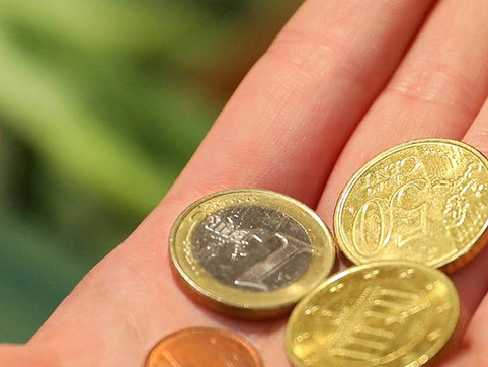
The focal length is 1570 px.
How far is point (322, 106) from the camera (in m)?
0.236
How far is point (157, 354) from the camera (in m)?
0.212
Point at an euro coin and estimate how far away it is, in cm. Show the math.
Location: (373, 325)
Endpoints: (287, 352), (458, 298)
Span in the image = √((458 - 287)² + (352 - 298)²) = 179 px
Real span ≈ 2.5 cm
Depth = focal length · real span / span in the image = 1570 · 2.5 / 179 = 21.9 cm
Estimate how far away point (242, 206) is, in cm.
22.5
